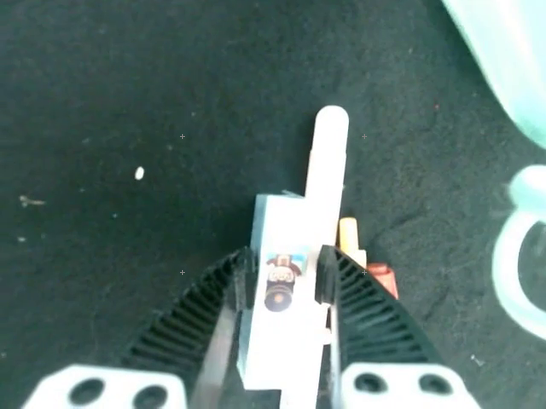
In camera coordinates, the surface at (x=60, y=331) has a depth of 4.6 inches.
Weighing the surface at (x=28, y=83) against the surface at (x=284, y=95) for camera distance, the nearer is the surface at (x=28, y=83).
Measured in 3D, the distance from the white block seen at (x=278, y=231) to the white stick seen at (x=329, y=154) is 1.4 inches.
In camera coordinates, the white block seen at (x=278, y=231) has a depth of 4.6 inches.
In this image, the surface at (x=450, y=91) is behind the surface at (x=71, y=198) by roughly 1.4 inches.
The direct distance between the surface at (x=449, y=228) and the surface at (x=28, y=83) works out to 6.0 inches.
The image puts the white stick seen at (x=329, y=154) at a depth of 5.3 inches.
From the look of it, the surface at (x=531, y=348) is 6.7 inches from the camera.
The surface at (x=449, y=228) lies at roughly 6.1 inches from the camera.
